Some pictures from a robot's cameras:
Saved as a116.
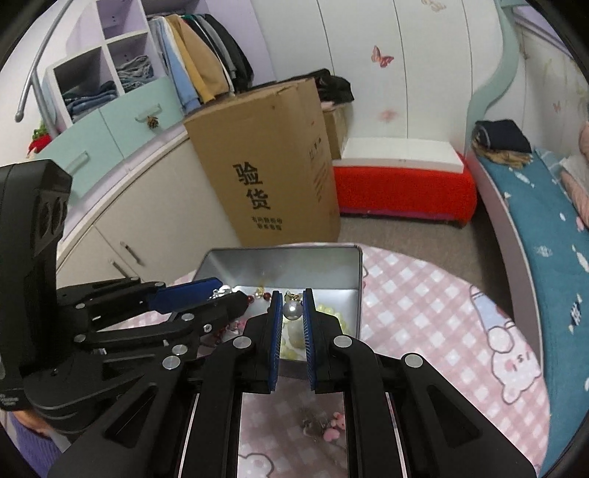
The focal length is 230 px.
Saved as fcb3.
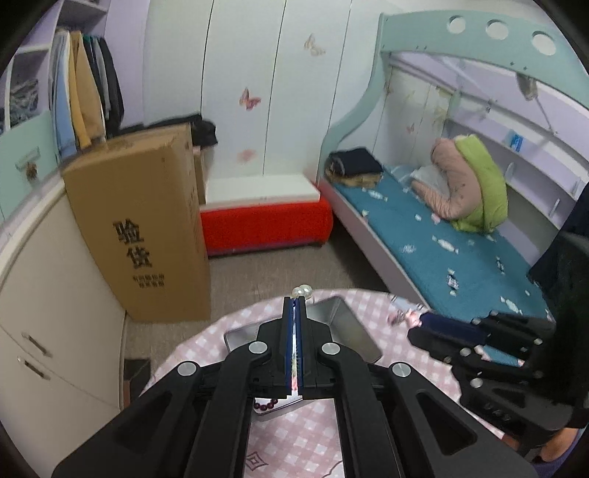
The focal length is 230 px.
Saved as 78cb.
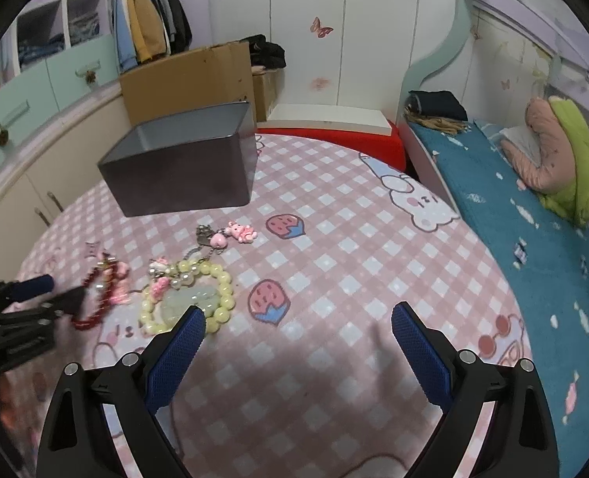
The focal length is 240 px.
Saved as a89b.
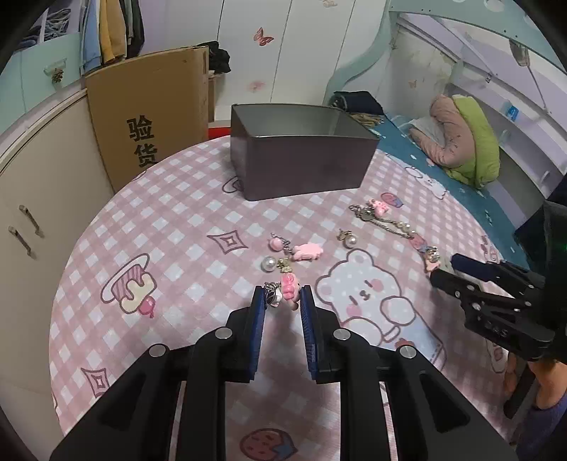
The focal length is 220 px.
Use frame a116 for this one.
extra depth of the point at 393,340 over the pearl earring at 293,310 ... 4.9 centimetres
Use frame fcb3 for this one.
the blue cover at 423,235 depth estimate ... 104.7 centimetres
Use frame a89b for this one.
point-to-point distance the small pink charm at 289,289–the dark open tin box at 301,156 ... 11.8 centimetres
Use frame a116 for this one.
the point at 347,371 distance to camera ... 6.4 centimetres
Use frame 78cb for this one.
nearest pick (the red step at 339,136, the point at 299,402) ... the point at 299,402
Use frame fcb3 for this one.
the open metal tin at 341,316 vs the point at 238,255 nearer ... the open metal tin at 341,316
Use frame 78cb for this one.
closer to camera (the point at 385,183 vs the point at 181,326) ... the point at 181,326
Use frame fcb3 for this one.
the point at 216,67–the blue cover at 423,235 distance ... 144.3 centimetres
